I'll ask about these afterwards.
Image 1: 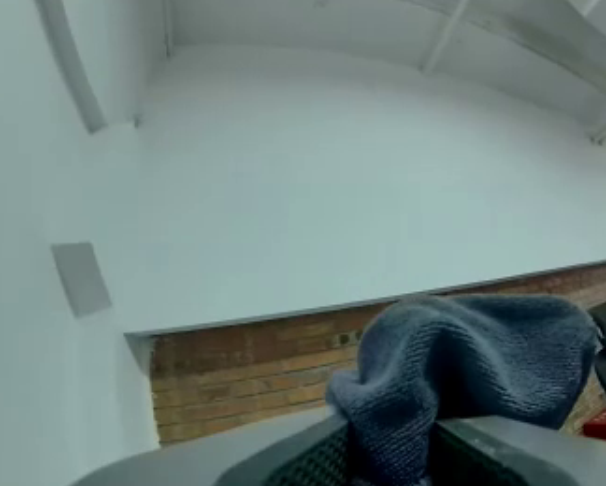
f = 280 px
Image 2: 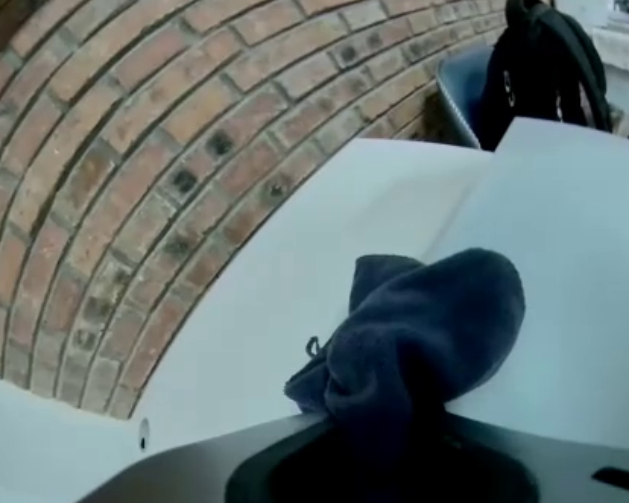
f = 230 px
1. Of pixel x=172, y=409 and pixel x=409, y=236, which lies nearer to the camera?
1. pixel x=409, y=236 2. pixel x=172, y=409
1. pixel x=409, y=236
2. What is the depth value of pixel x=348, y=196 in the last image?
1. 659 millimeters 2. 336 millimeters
2. 336 millimeters
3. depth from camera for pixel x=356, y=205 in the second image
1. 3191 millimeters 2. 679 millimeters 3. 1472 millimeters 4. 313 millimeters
4. 313 millimeters
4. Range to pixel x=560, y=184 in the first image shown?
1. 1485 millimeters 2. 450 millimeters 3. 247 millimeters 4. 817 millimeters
1. 1485 millimeters
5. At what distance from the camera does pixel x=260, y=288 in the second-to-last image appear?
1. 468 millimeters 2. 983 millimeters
2. 983 millimeters
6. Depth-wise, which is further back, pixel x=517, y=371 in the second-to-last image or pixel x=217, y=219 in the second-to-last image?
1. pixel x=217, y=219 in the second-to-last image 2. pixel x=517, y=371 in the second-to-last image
1. pixel x=217, y=219 in the second-to-last image
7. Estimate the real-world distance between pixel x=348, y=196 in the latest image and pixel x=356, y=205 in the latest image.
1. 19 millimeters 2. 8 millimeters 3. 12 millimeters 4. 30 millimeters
4. 30 millimeters
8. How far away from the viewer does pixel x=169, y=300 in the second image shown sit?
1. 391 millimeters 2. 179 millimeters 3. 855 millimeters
1. 391 millimeters
